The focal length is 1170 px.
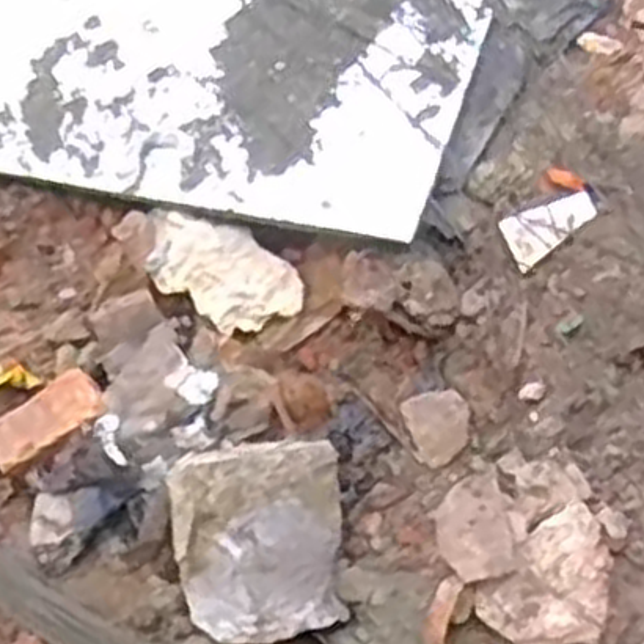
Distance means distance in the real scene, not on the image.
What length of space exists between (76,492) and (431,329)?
0.928ft

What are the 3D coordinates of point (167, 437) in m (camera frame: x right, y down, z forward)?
(-0.112, 0.086, 0.883)

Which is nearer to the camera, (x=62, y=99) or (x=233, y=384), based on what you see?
(x=233, y=384)

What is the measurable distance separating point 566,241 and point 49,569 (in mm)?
435

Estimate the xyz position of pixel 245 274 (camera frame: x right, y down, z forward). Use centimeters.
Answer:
(-5.8, -3.7, 93.2)

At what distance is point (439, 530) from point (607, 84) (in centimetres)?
36.0

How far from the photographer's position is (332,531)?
2.684ft

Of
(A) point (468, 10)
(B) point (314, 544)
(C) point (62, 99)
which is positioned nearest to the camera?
(B) point (314, 544)

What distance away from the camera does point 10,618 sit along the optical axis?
83.2cm

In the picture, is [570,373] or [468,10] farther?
[468,10]

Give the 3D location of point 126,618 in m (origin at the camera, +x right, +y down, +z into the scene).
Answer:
(-0.136, 0.210, 0.847)

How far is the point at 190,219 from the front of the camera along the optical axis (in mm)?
933

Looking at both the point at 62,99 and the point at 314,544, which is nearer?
the point at 314,544

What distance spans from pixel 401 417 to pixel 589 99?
27.5 centimetres

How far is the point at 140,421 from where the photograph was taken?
0.89 m

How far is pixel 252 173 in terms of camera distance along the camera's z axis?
90.7 centimetres

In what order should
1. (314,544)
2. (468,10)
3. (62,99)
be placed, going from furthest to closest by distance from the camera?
(62,99)
(468,10)
(314,544)

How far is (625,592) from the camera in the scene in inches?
32.01

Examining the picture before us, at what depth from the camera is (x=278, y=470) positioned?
2.560 ft

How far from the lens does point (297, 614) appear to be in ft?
2.67

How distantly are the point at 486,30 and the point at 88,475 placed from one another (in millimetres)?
444

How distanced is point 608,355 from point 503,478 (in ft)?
0.39

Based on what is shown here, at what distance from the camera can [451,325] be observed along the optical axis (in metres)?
0.86
